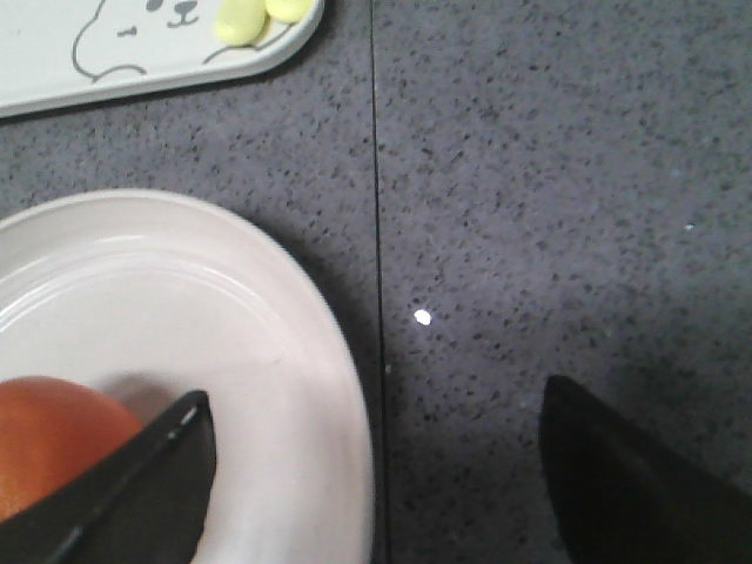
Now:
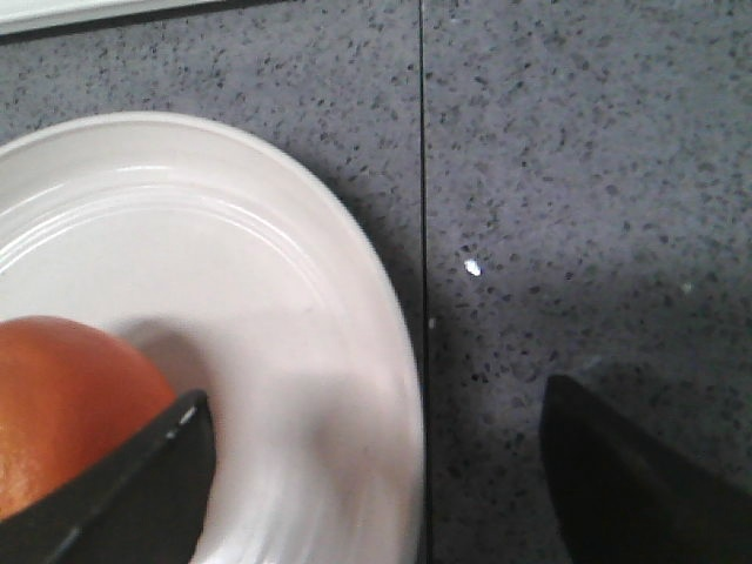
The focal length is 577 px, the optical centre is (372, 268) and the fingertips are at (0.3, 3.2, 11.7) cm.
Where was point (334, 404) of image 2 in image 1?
[300, 445]
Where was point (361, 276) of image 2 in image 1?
[319, 327]
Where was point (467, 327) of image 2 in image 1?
[419, 371]
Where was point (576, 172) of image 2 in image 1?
[510, 230]
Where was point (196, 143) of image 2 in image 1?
[173, 215]
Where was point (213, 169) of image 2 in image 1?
[188, 237]
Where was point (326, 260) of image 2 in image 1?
[289, 315]
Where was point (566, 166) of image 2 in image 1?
[502, 225]
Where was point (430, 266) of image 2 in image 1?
[385, 317]
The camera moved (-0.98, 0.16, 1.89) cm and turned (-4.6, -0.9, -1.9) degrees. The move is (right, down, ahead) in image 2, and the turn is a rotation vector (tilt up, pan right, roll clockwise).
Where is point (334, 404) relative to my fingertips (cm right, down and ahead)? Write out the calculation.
In image 1: (300, 445)
Lens distortion: small
With the camera's turn undone = (300, 445) rotated by (4.6, 0.9, 1.9) degrees = (306, 393)
Parallax in x = 306 − 334 = -28 px
Pixels from centre = 306 − 372 = -66 px
Depth = (focal length × move right − pixels from centre × move ahead) ÷ parallax = (577 × (-0.98) − (-66) × 1.89) ÷ (-28) = (-565.46 − (-124.74)) ÷ (-28) = -440.72 ÷ (-28) = 15.7 cm
Right of the camera = (x − centre x) × depth ÷ focal length = (334 − 372) × 15.7 ÷ 577 = -1.0 cm
Down from the camera = (y − centre y) × depth ÷ focal length = (404 − 268) × 15.7 ÷ 577 = 3.7 cm
Offset = (right, down, depth) − fingertips = (-1.0, 3.7, 15.7) − (0.3, 3.2, 11.7) = (-1.3, 0.5, 4.0) cm
Would the fingertips close on that exact spot? no
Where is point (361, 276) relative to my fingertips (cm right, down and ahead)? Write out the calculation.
In image 1: (319, 327)
Lens distortion: small
With the camera's turn undone = (319, 327) rotated by (4.6, 0.9, 1.9) degrees = (327, 279)
Parallax in x = 327 − 361 = -34 px
Pixels from centre = 327 − 372 = -45 px
Depth = (focal length × move right − pixels from centre × move ahead) ÷ parallax = (577 × (-0.98) − (-45) × 1.89) ÷ (-34) = (-565.46 − (-85.05)) ÷ (-34) = -480.41 ÷ (-34) = 14.1 cm
Right of the camera = (x − centre x) × depth ÷ focal length = (361 − 372) × 14.1 ÷ 577 = -0.3 cm
Down from the camera = (y − centre y) × depth ÷ focal length = (276 − 268) × 14.1 ÷ 577 = 0.2 cm
Offset = (right, down, depth) − fingertips = (-0.3, 0.2, 14.1) − (0.3, 3.2, 11.7) = (-0.6, -3.0, 2.4) cm
Would the fingertips close on that exact spot? no
